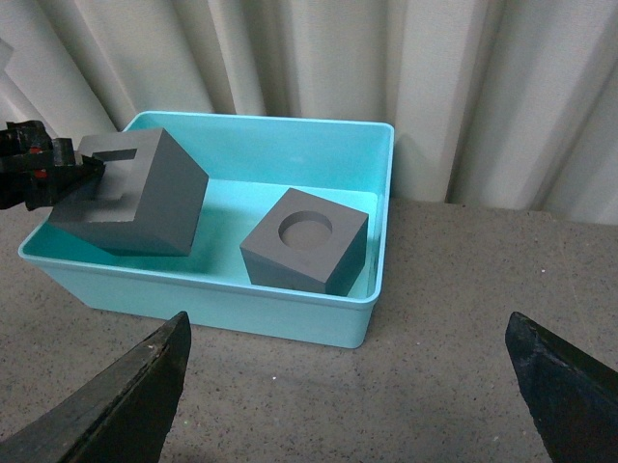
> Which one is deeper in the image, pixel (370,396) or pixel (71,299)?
Pixel (71,299).
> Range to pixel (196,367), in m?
0.360 m.
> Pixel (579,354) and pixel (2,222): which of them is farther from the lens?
Pixel (2,222).
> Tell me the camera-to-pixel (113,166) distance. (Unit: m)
0.346 m.
